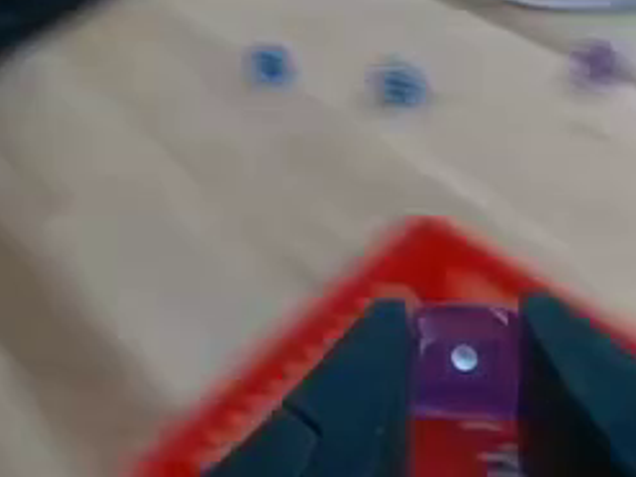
Say the depth of the surface at (173,37).
The depth is 19.2 inches.
Looking at this photo, what's the depth of the surface at (191,285)?
13.6 inches.
At which pixel can you see the basket, and how far away, in inches?
(403,267), 9.8 inches
